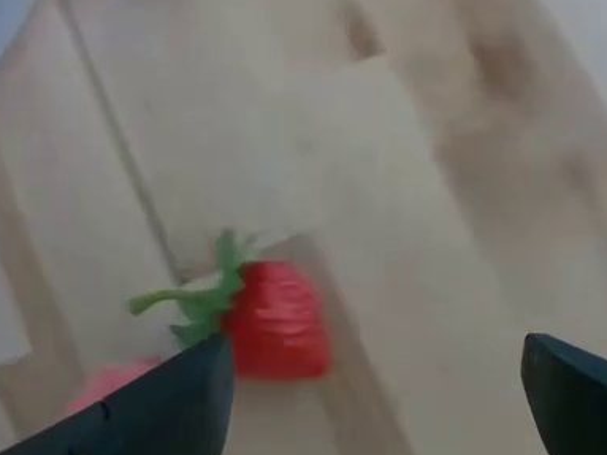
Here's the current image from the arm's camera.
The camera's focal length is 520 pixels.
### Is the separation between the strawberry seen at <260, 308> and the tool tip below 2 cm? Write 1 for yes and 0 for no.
0

